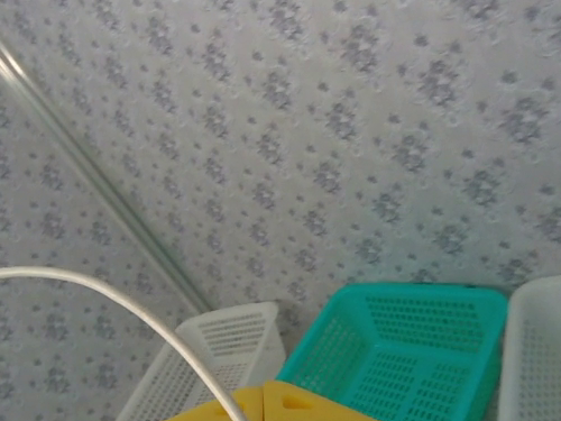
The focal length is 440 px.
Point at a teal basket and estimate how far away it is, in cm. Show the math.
Location: (406, 353)
Edges: (327, 303), (491, 391)
Size in pixels = √((491 − 327)² + (391 − 303)²) = 186 px
Real size ≈ 25.4 cm
Distance = focal length × real size / size in pixels = 440 × 25.4 / 186 = 60.1 cm
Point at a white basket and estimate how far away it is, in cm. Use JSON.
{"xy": [555, 417], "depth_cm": 43.9}
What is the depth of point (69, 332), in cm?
74.7
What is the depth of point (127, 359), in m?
0.816
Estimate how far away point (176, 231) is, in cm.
83.5
